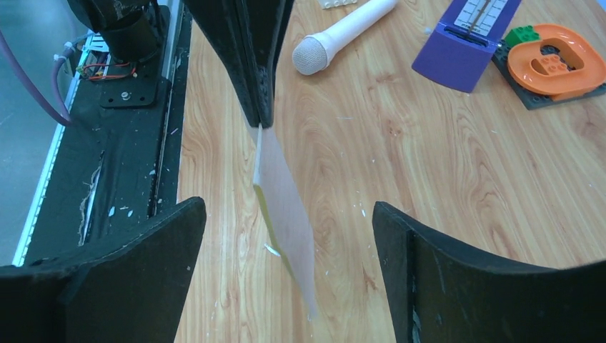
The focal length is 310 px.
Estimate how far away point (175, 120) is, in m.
0.411
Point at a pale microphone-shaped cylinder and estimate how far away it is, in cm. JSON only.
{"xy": [314, 53], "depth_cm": 40.5}
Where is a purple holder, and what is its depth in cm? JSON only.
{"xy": [451, 62], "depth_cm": 41.1}
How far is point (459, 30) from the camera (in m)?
0.392
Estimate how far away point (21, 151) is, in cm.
36.6
